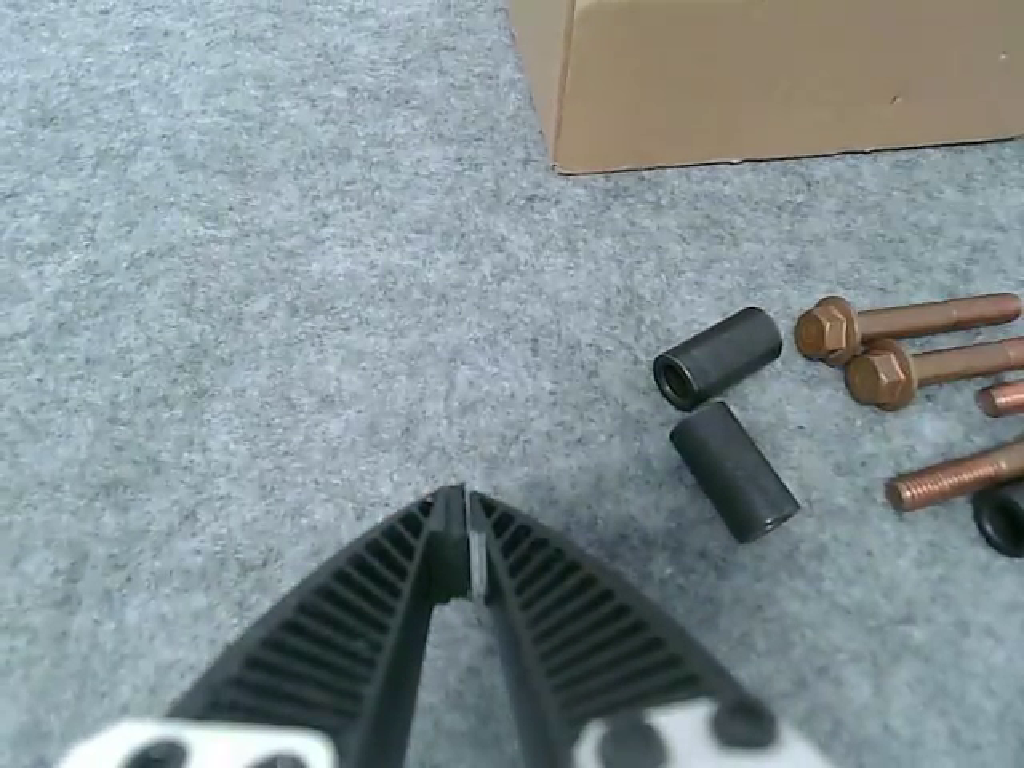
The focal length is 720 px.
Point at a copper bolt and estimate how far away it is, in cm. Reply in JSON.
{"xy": [912, 492], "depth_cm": 19.2}
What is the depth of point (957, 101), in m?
0.253
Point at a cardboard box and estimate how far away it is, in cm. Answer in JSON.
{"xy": [645, 84], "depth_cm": 22.8}
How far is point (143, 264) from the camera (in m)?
0.227
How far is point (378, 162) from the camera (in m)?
0.256
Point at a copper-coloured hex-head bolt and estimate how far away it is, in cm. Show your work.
Location: (887, 375)
Edges: (847, 375), (995, 373)
Size in pixels = √((995 − 847)² + (375 − 373)²) = 148 px
Physical size ≈ 4.5 cm
Distance = focal length × physical size ÷ size in pixels = 720 × 4.5 ÷ 148 = 21.9 cm
